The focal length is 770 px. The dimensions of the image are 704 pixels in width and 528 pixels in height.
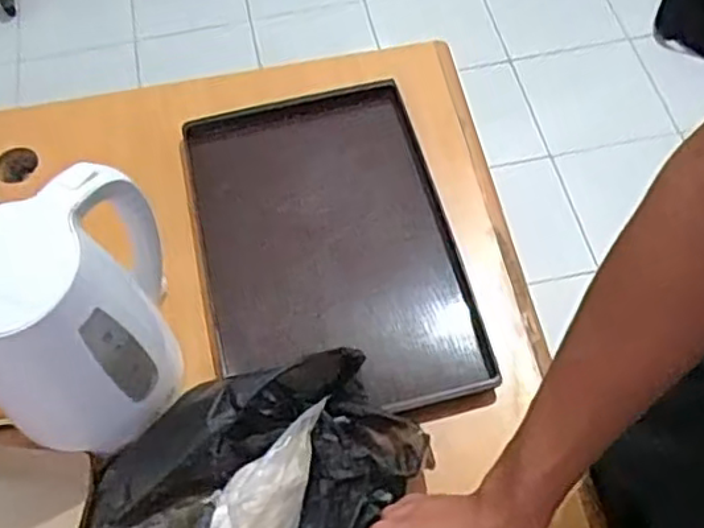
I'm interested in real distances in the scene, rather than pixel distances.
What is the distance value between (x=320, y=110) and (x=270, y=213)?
0.133 m

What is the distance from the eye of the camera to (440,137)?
32.45 inches

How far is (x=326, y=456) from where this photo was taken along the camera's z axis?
2.018 feet

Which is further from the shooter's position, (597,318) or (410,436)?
(410,436)

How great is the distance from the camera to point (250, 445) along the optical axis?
64.1 cm

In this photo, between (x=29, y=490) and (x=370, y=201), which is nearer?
(x=29, y=490)

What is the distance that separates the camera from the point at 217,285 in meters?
0.736

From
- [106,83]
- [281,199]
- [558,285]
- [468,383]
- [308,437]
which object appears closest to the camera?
[308,437]

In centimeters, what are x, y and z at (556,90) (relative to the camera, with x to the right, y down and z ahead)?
(47.4, -40.2, 178.7)

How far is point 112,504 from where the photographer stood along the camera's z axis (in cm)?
57.9

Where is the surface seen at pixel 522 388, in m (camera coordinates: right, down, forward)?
(0.154, 0.113, 0.699)

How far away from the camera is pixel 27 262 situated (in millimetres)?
520

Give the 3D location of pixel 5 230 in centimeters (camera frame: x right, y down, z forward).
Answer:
(-23.9, -2.3, 52.8)

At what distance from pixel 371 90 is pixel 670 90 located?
116.3 cm

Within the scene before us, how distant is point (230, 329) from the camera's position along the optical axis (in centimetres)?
70.7

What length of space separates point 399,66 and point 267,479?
1.611 ft

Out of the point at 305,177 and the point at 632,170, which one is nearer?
the point at 305,177

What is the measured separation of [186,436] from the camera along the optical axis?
23.07 inches

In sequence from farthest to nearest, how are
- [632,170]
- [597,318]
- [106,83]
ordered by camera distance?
[106,83] > [632,170] > [597,318]

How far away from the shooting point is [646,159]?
1668mm

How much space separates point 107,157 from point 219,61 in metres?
1.245

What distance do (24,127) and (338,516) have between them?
0.528m

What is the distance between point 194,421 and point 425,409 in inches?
7.75
